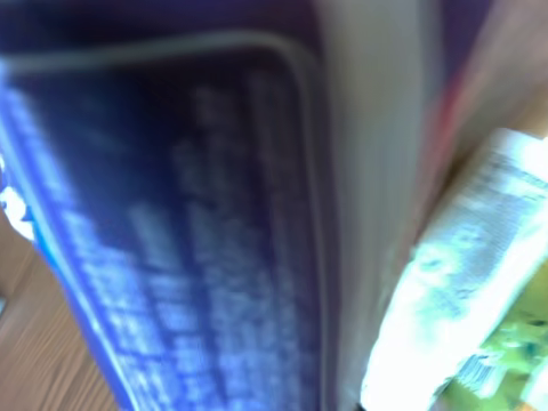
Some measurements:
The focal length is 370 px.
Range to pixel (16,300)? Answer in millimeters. 390 mm
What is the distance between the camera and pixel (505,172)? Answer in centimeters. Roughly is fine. 19 cm
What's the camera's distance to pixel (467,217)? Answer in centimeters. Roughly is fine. 20 cm
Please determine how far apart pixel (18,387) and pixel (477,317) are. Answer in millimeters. 468 mm
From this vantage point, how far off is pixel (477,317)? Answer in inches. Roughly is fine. 8 in
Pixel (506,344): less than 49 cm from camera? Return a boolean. true
